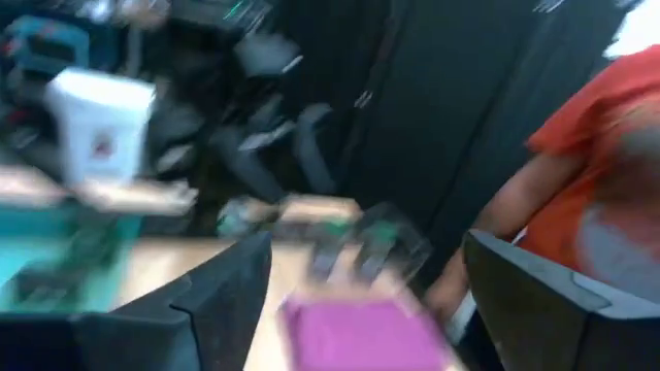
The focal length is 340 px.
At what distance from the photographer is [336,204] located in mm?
878

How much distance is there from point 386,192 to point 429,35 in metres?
0.648

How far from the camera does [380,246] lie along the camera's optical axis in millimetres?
595

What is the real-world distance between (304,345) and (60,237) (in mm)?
384

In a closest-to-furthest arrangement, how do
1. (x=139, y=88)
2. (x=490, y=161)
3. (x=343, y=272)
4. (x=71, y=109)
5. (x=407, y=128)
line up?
1. (x=343, y=272)
2. (x=407, y=128)
3. (x=490, y=161)
4. (x=71, y=109)
5. (x=139, y=88)

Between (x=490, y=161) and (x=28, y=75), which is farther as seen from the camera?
(x=28, y=75)

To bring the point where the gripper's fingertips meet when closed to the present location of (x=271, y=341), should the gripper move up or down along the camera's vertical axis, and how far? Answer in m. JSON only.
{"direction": "down", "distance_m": 0.193}

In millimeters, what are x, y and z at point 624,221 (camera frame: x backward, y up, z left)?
(-484, -49, -428)

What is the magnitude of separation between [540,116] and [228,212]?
1472mm

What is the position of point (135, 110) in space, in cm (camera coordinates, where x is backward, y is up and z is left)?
(-178.8, 41.4, 106.0)

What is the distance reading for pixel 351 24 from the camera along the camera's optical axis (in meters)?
1.227

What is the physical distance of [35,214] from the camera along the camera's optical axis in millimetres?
458

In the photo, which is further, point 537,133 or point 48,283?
point 537,133

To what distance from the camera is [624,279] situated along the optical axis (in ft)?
1.548

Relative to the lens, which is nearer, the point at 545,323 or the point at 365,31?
the point at 545,323

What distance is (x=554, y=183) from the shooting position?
61.0cm

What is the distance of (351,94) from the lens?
130.0 cm

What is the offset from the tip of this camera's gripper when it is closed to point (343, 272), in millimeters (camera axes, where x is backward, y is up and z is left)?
(-531, -145, -12)

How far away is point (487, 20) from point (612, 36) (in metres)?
0.665

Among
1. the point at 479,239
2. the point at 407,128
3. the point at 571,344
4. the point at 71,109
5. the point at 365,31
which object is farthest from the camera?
the point at 71,109

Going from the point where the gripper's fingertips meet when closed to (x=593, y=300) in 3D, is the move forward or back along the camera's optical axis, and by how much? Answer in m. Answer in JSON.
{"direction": "back", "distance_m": 0.046}

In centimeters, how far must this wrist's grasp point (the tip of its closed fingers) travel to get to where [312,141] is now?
23.0

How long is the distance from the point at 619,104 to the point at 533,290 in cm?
64.8

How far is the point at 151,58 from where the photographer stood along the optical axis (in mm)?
2214

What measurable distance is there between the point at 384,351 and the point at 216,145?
39.0 cm

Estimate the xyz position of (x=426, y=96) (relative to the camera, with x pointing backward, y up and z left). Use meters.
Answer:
(-1.303, 0.356, -0.369)

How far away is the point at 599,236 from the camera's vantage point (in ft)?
1.658
